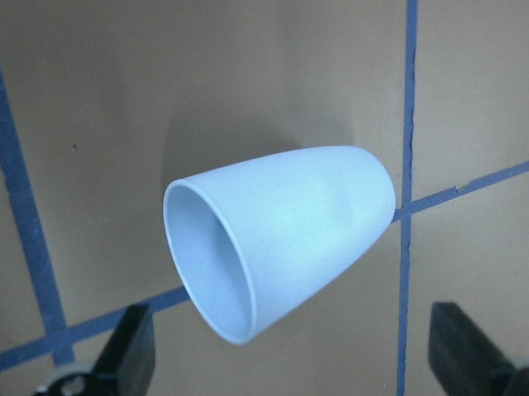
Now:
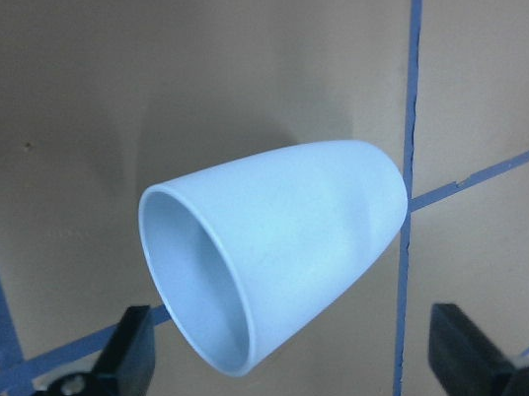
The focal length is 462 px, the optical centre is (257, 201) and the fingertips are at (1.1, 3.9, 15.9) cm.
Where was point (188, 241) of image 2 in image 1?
[205, 229]
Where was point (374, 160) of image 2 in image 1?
[366, 163]
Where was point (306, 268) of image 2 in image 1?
[302, 252]
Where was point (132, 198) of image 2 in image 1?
[158, 191]
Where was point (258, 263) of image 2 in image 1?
[261, 248]
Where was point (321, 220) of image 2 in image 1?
[316, 212]
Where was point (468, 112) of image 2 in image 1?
[466, 123]
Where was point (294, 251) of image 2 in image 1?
[291, 238]
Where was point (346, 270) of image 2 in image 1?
[337, 256]
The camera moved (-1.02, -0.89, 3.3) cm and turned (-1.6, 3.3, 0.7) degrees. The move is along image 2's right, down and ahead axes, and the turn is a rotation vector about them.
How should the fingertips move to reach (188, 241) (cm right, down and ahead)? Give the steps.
In image 1: (205, 229)
Lens distortion: small
With the camera's turn undone = (205, 229) rotated by (1.6, -3.3, -0.7) degrees = (178, 217)
Disparity in y = 217 - 241 = -24 px
Pixels from centre = 217 - 201 = 16 px
Depth = (focal length × move down - pixels from centre × move ahead) / disparity = (462 × (-0.89) - 16 × 3.3) / (-24) = (-411.18 - 52.8) / (-24) = -463.98 / (-24) = 19.3 cm
Right of the camera = (x - centre x) × depth / focal length = (188 - 257) × 19.3 / 462 = -2.9 cm
Down from the camera = (y - centre y) × depth / focal length = (241 - 201) × 19.3 / 462 = 1.7 cm
From the fingertips = (right, down, depth) - fingertips = (-2.9, 1.7, 19.3) - (1.1, 3.9, 15.9) = (-4.0, -2.2, 3.4) cm
Between the fingers? no
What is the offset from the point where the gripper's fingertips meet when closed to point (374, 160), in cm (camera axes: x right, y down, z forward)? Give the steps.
In image 1: (366, 163)
Lens distortion: small
With the camera's turn undone = (366, 163) rotated by (1.6, -3.3, -0.7) degrees = (338, 149)
Disparity in x = 338 - 374 = -36 px
Pixels from centre = 338 - 257 = 81 px
Depth = (focal length × move right - pixels from centre × move ahead) / disparity = (462 × (-1.02) - 81 × 3.3) / (-36) = (-471.24 - 267.3) / (-36) = -738.54 / (-36) = 20.5 cm
Right of the camera = (x - centre x) × depth / focal length = (374 - 257) × 20.5 / 462 = 5.2 cm
Down from the camera = (y - centre y) × depth / focal length = (160 - 201) × 20.5 / 462 = -1.8 cm
From the fingertips = (right, down, depth) - fingertips = (5.2, -1.8, 20.5) - (1.1, 3.9, 15.9) = (4.1, -5.7, 4.6) cm
Between the fingers? no
